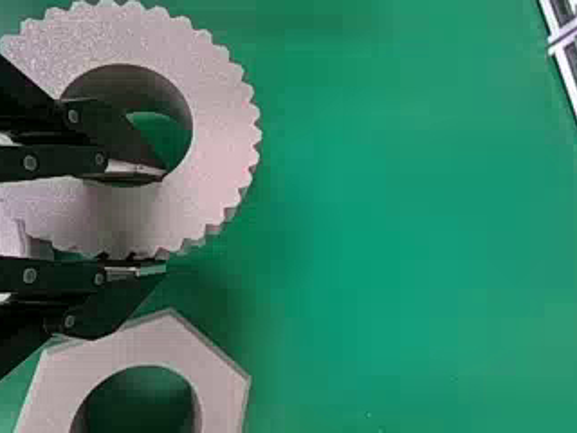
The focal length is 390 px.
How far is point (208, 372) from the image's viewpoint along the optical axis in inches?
6.82

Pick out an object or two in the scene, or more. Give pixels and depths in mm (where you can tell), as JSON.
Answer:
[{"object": "gray nut", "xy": [220, 374], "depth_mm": 174}, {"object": "gray gear", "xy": [222, 136]}]

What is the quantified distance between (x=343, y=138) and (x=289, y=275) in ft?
0.36

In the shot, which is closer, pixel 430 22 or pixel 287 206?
pixel 287 206

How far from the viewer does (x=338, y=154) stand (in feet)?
0.94

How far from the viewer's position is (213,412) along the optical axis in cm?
17.2

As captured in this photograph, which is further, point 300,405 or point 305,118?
point 305,118

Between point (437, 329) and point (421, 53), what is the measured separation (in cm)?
23.6

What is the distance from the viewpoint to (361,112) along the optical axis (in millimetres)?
302

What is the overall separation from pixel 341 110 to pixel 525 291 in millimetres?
220

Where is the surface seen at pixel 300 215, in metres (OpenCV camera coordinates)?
(0.009, -0.001, 0.266)

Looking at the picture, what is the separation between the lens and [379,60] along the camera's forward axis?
31.9 cm

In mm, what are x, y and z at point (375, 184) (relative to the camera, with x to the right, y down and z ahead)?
(67, -24, 292)

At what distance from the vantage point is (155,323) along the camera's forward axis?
0.17m

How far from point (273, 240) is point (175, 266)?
0.06m

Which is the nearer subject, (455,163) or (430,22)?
(455,163)

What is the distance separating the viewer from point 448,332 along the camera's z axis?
0.28 metres

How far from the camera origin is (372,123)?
302mm
